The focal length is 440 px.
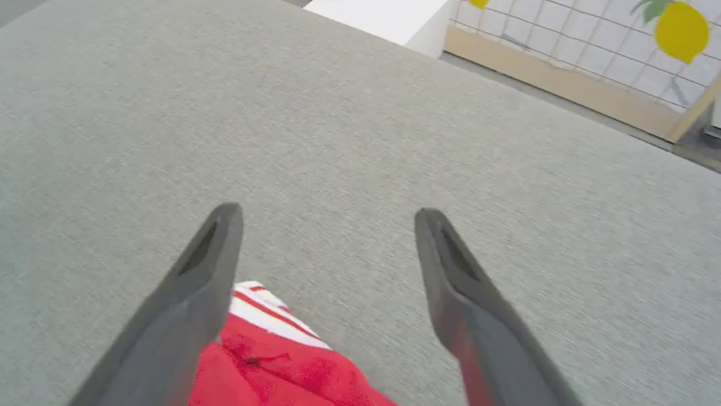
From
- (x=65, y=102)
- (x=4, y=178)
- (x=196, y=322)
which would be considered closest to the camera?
(x=196, y=322)

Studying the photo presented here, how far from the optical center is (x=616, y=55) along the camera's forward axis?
31.25 inches

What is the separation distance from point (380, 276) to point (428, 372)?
0.060 meters

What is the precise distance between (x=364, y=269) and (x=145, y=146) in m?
0.198

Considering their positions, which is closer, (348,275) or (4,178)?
(348,275)

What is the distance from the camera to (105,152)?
0.325m

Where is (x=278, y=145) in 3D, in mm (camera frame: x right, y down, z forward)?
(-63, -45, 335)

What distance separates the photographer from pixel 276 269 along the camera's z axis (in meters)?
0.277

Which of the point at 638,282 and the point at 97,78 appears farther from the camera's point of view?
the point at 97,78

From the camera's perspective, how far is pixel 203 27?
16.85 inches

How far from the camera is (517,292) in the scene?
277mm

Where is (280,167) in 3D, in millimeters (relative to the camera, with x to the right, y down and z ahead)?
(-59, -27, 322)

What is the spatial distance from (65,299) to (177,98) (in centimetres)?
18.4

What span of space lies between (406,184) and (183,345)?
0.262 meters

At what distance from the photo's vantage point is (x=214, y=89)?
36.9 centimetres

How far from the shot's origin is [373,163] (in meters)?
0.329

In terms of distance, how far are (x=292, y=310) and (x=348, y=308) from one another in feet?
0.110

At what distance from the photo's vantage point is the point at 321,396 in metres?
0.214

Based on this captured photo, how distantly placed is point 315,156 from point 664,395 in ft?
0.824

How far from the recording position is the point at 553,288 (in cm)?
28.1

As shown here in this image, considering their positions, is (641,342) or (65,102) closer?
(641,342)

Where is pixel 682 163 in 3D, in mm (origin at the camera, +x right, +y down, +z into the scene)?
(251, -32, 364)

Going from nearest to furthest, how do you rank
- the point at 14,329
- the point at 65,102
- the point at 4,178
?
1. the point at 14,329
2. the point at 4,178
3. the point at 65,102
